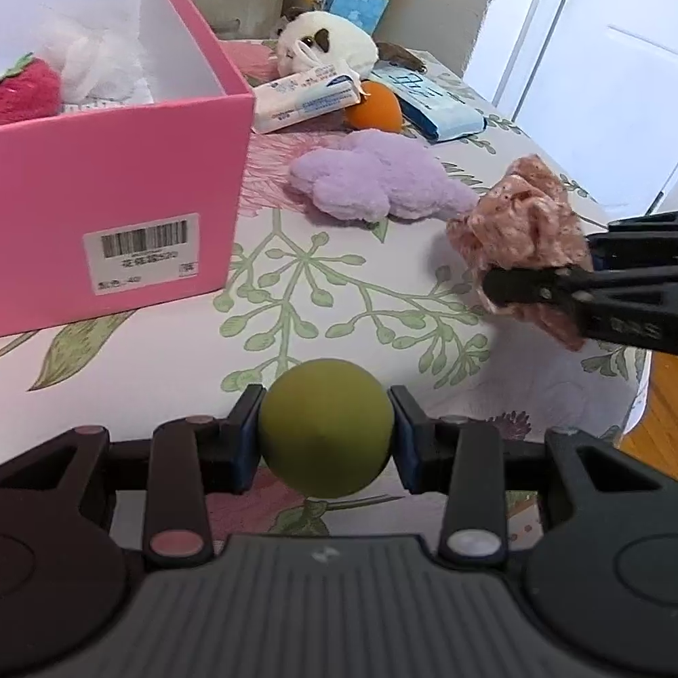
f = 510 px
Is the green ball near (325, 415)'s width under 2 cm? (yes/no) No
Tell me the distance between the flowered bedspread near (382, 296) and the lilac plush near (382, 173). In cm, please. Roughly is fine. About 8 cm
Determine the distance from the green ball near (325, 415) to the red plush strawberry near (28, 91). In cm, please. Roughly is fine. About 31 cm
